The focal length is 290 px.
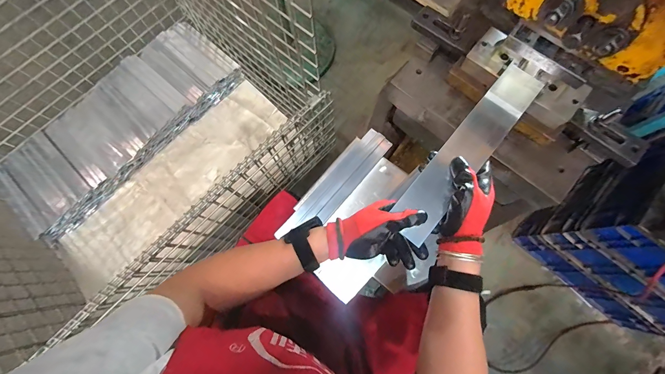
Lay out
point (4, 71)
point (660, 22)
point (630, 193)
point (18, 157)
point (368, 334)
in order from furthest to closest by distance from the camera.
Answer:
point (18, 157)
point (4, 71)
point (630, 193)
point (368, 334)
point (660, 22)

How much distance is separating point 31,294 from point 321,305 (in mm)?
830

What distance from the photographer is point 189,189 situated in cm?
106.8

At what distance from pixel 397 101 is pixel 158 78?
115.2 cm

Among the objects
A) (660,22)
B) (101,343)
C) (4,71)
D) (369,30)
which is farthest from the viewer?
(369,30)

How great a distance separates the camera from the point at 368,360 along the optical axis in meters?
0.489

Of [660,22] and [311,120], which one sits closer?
[660,22]

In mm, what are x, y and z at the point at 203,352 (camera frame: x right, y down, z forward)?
(-119, 153, 265)

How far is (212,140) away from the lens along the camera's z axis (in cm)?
110.3

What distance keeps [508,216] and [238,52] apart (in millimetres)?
993

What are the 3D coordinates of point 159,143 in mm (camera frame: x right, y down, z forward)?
(-645, -162, 1078)

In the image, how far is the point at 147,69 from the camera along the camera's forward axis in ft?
3.963

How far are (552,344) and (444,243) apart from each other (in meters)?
1.006

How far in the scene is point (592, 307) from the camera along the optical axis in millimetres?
1061

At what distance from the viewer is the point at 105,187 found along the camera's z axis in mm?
1016

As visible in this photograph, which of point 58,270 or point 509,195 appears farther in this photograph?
point 58,270

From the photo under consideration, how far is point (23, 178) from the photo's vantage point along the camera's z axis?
3.321 feet

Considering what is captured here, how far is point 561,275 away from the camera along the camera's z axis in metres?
1.074

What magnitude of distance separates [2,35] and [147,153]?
1.505ft

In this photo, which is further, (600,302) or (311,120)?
(600,302)

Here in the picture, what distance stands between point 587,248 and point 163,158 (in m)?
1.452

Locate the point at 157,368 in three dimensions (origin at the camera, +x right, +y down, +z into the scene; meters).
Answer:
(-0.141, 0.146, 0.232)

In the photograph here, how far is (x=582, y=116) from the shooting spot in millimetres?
459
